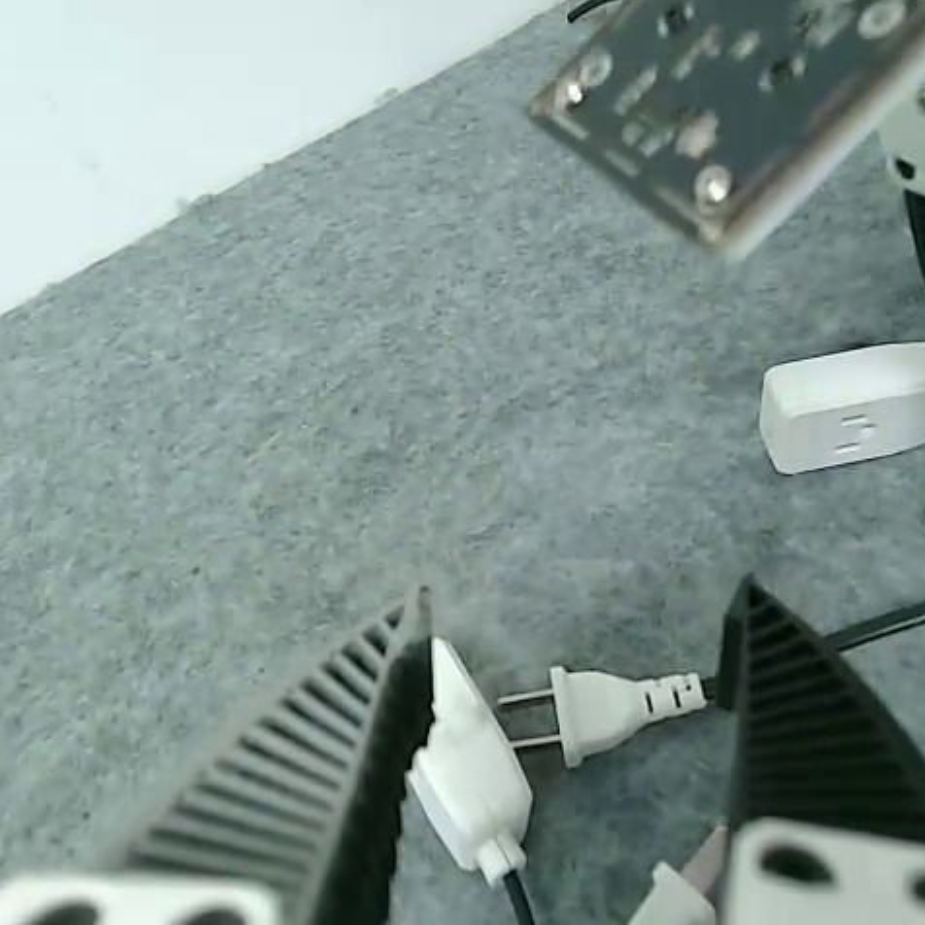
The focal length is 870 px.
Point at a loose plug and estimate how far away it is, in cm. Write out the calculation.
Pixel: (615, 708)
Edges: (587, 671), (619, 742)
Apparent size = sqrt((619 - 587)^2 + (742 - 671)^2) = 78 px
True size ≈ 1.9 cm
Depth = focal length * true size / apparent size = 870 * 1.9 / 78 = 21.2 cm
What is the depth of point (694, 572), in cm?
24.9
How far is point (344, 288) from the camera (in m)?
0.373
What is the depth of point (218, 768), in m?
0.087
